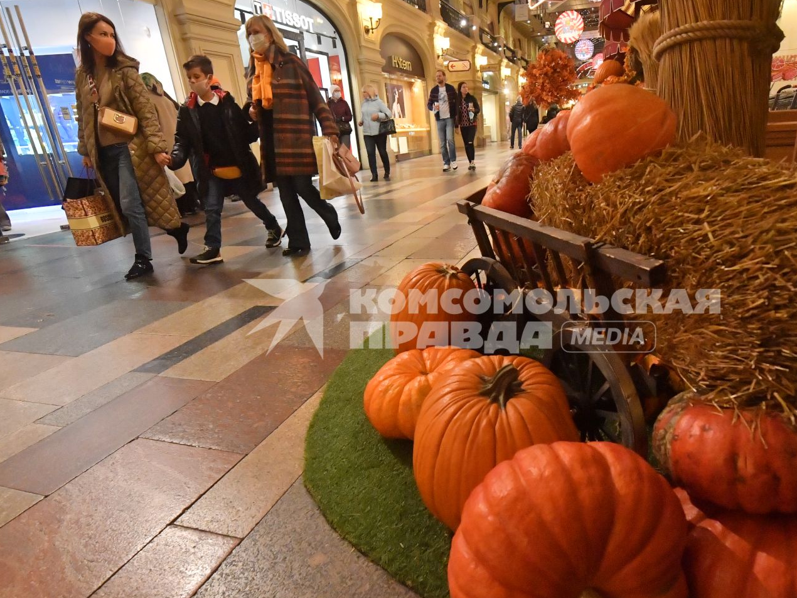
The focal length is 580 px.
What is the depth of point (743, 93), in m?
1.63
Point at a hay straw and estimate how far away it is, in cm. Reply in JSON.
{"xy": [770, 278], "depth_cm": 93.6}
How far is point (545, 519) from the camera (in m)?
0.92
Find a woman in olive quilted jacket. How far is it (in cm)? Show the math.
Location: (122, 148)
Opposite edges: (88, 13), (150, 271)
Size in pixels = √((150 - 88)² + (271 - 13)²) = 265 px
Physical size ≈ 151.7 cm
Depth = focal length · physical size / size in pixels = 580 · 151.7 / 265 = 332.0 cm
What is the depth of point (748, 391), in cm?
98.5
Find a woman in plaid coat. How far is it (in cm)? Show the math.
Location: (289, 129)
Opposite edges: (263, 16), (311, 247)
Size in pixels = √((311 - 263)² + (247 - 16)²) = 236 px
Physical size ≈ 146.6 cm
Depth = focal length · physical size / size in pixels = 580 · 146.6 / 236 = 360.3 cm
